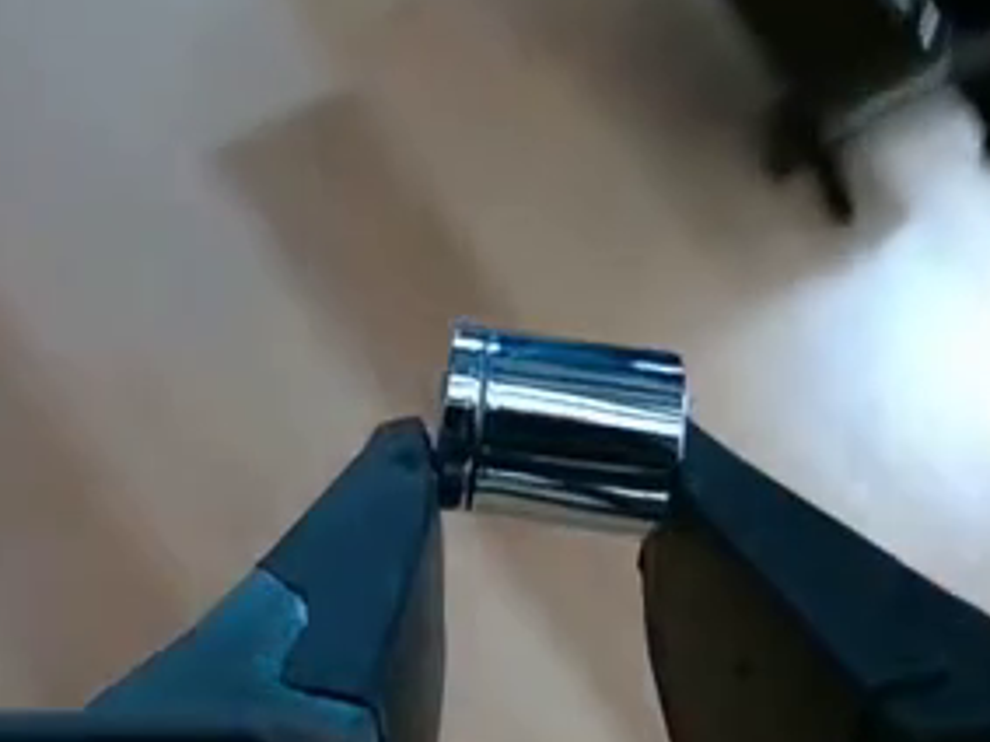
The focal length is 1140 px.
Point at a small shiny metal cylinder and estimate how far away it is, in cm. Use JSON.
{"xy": [561, 421], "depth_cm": 9.3}
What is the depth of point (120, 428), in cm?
21.1
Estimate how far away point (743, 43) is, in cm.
34.1
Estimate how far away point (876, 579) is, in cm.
7.2
